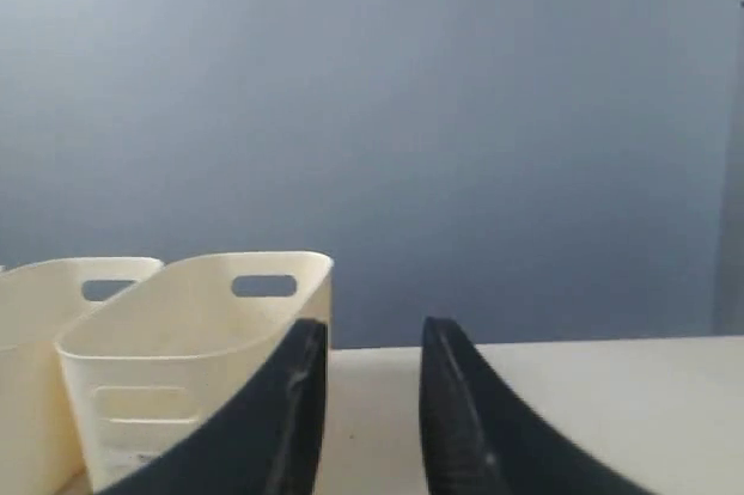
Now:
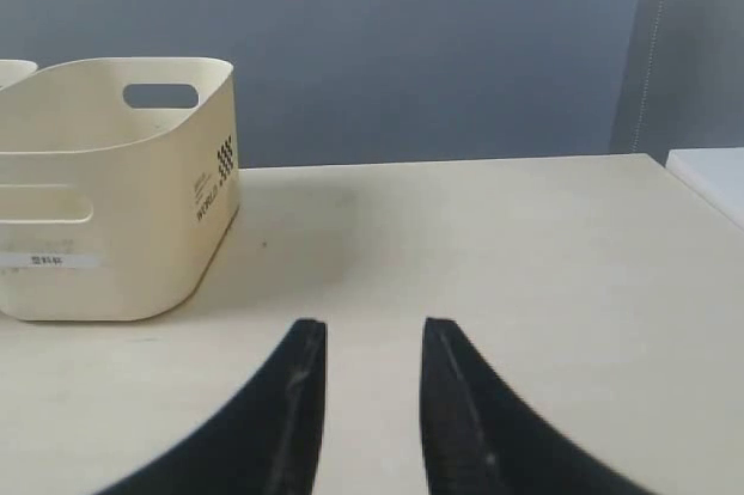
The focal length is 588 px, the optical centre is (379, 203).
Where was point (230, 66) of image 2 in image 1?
[329, 260]
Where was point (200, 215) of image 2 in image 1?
hidden
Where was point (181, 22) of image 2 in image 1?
[283, 212]
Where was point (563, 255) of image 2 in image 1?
[674, 467]
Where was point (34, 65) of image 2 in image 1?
[159, 262]
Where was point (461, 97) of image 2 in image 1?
[547, 277]
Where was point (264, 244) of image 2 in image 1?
[353, 440]
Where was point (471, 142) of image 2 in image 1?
[561, 322]
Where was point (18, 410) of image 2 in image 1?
out of view
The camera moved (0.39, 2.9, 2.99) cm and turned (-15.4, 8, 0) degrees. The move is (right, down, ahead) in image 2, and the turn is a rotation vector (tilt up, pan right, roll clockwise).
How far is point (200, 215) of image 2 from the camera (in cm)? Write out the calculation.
Match in image 1: hidden, so can't triangulate
Depth ≈ 48.7 cm
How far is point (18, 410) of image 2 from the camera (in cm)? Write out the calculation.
Match in image 1: out of view, so can't triangulate
Depth ≈ 37.9 cm
